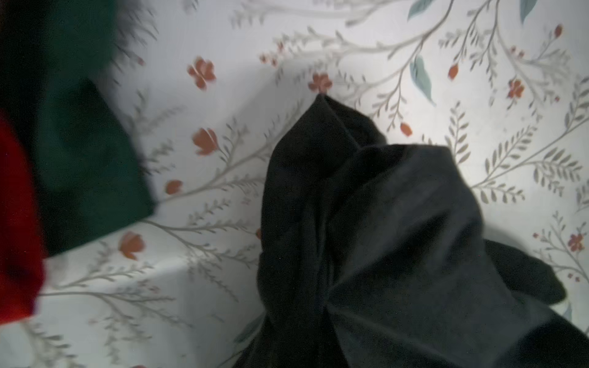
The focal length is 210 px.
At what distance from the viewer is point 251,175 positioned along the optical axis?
132 millimetres

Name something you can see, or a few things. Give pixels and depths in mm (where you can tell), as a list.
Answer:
- black cloth [382,223]
- dark green t-shirt [80,159]: 102 mm

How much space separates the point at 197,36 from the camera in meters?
0.127

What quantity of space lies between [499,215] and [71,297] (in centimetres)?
28.3

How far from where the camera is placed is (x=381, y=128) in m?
0.137

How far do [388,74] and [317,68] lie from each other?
47 millimetres

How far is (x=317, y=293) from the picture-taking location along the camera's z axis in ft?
0.290

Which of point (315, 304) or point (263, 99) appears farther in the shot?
point (263, 99)

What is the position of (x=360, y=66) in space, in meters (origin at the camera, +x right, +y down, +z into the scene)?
(0.043, -0.072, 0.136)

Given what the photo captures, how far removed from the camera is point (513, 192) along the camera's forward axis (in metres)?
0.146

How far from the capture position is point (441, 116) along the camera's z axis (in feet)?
0.461

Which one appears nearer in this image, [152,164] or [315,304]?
[315,304]

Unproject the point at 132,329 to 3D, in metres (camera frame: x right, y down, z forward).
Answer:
(-0.100, 0.084, 0.128)

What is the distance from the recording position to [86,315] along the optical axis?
0.125m

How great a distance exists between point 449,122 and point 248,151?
0.137m

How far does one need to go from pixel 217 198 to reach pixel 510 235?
0.667 feet

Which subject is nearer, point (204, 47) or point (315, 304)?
point (315, 304)

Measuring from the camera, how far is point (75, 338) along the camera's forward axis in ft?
0.410
